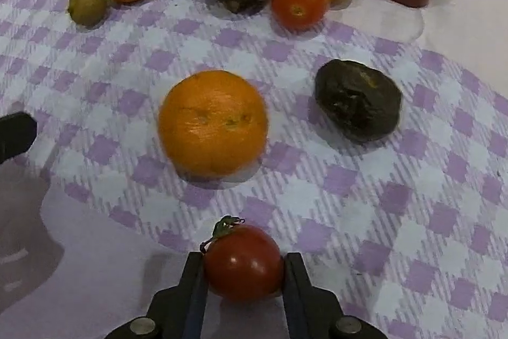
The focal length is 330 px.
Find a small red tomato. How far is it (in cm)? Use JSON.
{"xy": [244, 263], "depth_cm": 10.3}
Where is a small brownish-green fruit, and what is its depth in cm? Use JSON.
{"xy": [88, 6], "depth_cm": 15.5}
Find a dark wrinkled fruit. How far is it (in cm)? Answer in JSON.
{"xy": [357, 98], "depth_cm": 11.5}
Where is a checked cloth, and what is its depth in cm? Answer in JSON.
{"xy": [433, 189], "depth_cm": 12.9}
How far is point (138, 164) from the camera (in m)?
0.143
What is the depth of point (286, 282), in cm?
10.5
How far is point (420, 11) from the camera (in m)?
0.158
